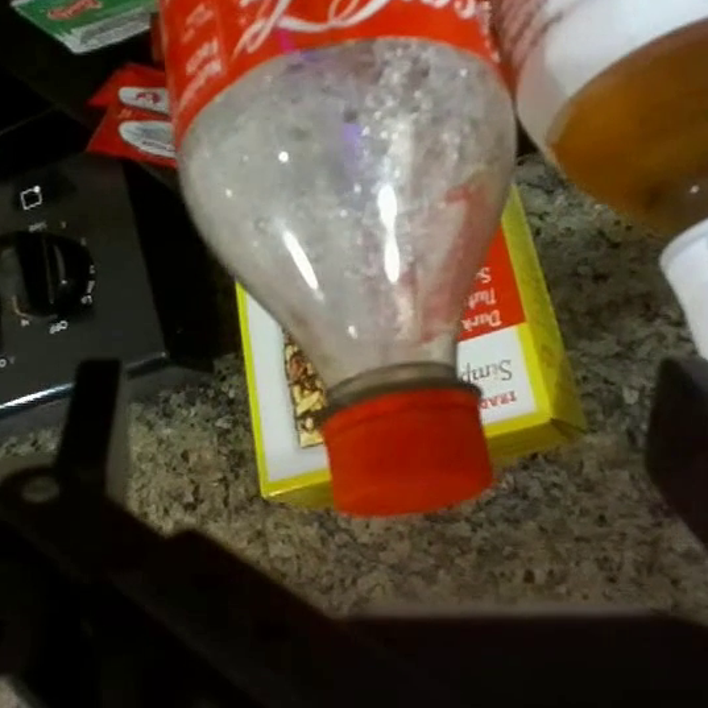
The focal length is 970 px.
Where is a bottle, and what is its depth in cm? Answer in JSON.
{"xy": [344, 123], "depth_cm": 18.1}
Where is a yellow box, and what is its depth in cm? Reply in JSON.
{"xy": [514, 363], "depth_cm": 38.9}
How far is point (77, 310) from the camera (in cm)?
58.3
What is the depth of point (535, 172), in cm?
55.9
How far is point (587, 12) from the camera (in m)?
0.18
